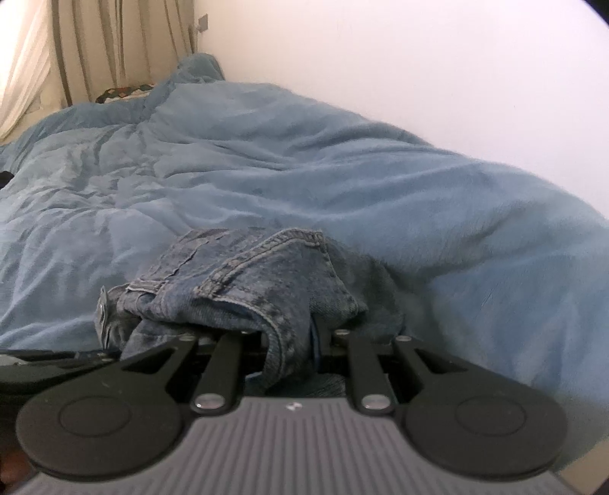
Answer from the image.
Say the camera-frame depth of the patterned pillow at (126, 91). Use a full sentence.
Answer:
Measured from the camera, the patterned pillow at (126, 91) is 44.8 in away.
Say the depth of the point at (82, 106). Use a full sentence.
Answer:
Measured from the camera, the point at (82, 106) is 37.0 in away.
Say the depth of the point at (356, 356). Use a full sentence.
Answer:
Measured from the camera, the point at (356, 356) is 3.1 in away.
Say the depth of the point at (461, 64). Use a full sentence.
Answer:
Measured from the camera, the point at (461, 64) is 12.7 in away.
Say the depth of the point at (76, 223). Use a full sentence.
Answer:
Measured from the camera, the point at (76, 223) is 13.0 in away.
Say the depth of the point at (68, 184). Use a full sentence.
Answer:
Measured from the camera, the point at (68, 184) is 21.0 in away.
